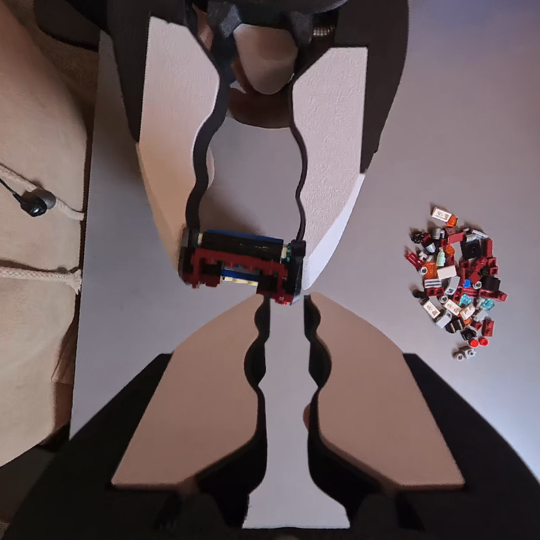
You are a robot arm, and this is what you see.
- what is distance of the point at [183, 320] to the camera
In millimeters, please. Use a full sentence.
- From the lens, the point at [183, 320] is about 315 millimeters away.
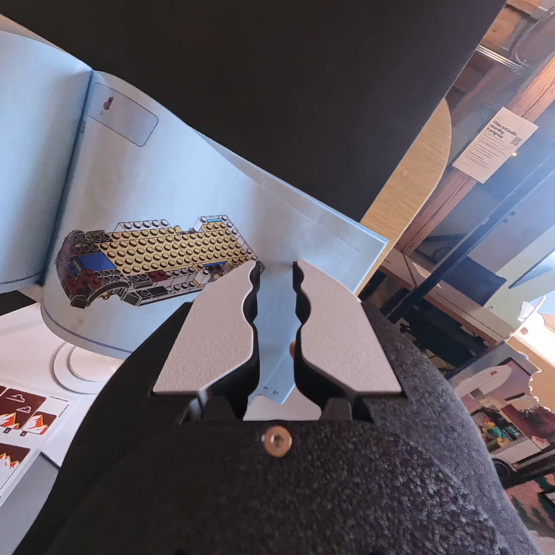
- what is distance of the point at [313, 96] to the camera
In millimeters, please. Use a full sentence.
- From the lens, the point at [313, 96] is about 128 millimeters away.
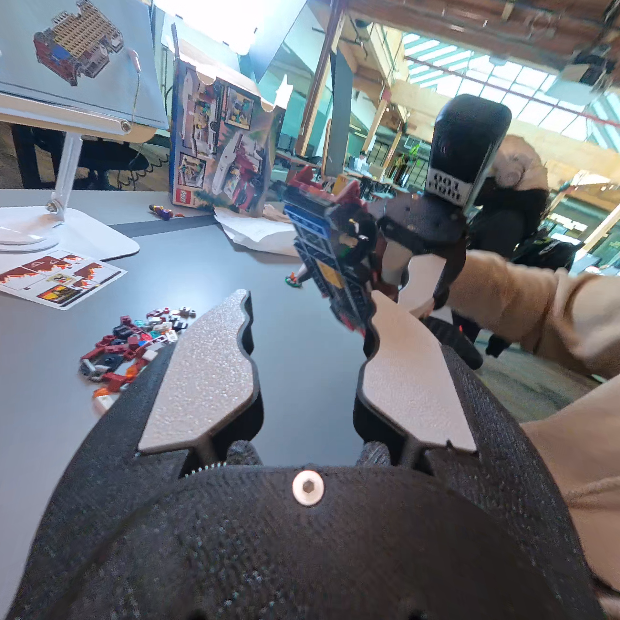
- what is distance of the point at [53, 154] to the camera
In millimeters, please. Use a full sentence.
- From the lens, the point at [53, 154] is about 1162 millimeters away.
